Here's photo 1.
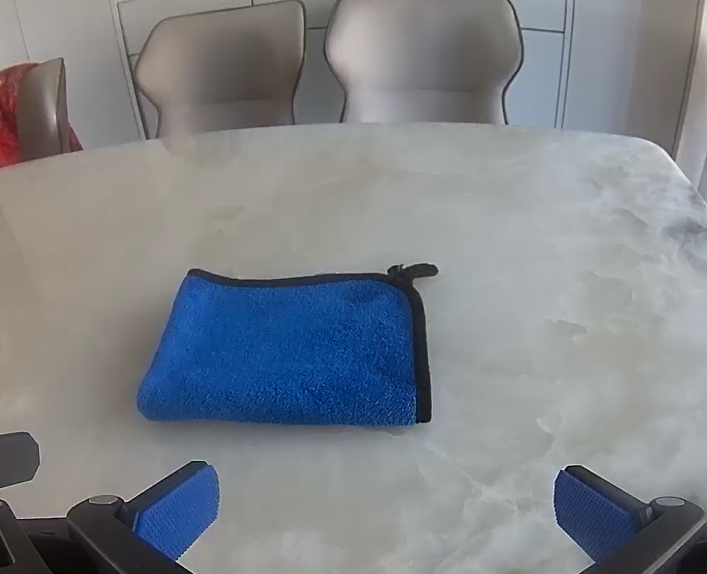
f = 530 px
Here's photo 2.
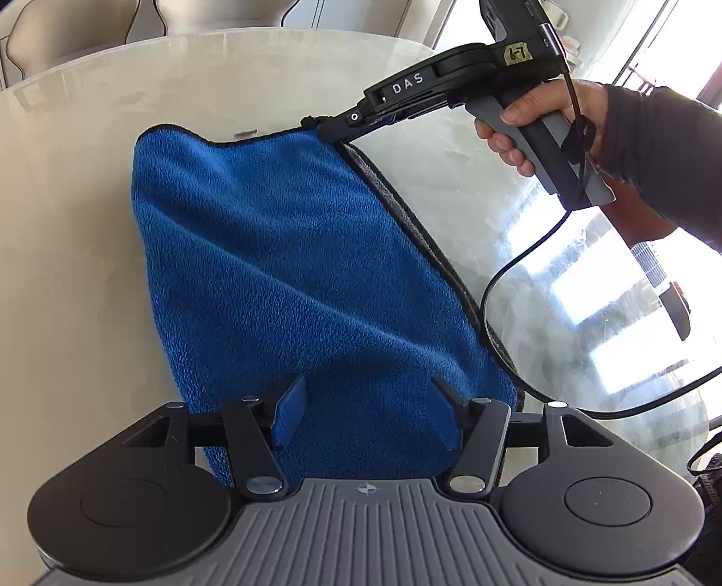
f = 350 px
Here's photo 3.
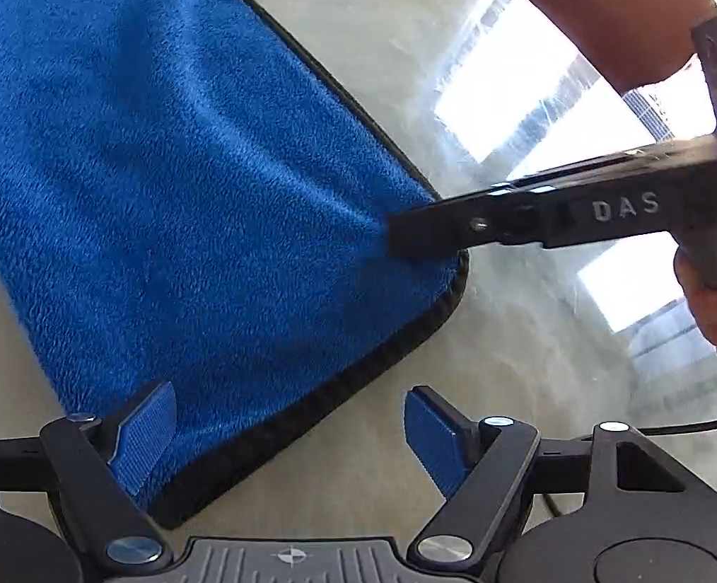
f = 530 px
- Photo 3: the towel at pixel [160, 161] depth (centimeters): 19.5
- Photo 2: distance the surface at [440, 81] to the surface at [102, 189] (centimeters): 27.9
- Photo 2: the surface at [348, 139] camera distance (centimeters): 26.7
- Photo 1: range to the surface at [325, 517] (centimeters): 28.1
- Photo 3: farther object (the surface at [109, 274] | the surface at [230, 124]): surface at [230, 124]
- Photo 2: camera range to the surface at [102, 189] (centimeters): 22.9
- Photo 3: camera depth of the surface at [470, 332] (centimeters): 25.1
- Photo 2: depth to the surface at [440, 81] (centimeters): 18.1
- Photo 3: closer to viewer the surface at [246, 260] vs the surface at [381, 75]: surface at [246, 260]
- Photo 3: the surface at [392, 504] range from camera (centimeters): 19.2
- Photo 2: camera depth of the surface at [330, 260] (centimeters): 21.2
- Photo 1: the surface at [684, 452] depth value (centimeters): 28.3
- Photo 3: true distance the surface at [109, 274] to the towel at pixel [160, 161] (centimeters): 5.3
